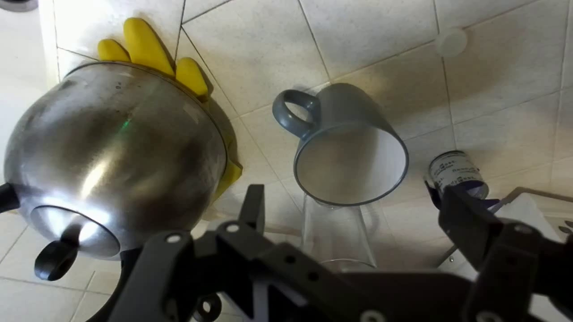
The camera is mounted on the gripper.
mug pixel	(346, 105)
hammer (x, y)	not in frame
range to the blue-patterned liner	can't see any blue-patterned liner
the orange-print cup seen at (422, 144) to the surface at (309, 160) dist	not visible
